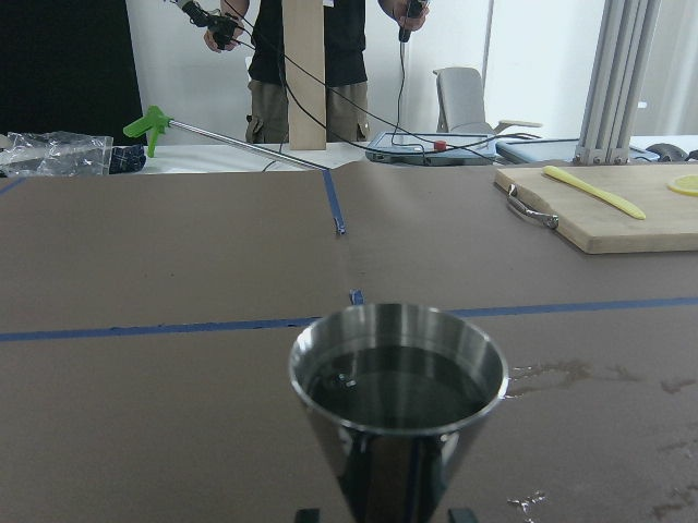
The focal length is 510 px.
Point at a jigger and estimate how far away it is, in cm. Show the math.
Location: (398, 409)
Opposite edges: (320, 445), (505, 361)
Span in pixels = sqrt((505 - 320)**2 + (445 - 361)**2) = 203 px
Real span ~ 5.2 cm
Depth = focal length * real span / span in pixels = 510 * 5.2 / 203 = 13.1 cm
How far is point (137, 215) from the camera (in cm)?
54.7
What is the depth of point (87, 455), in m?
0.241
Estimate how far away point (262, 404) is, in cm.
27.3
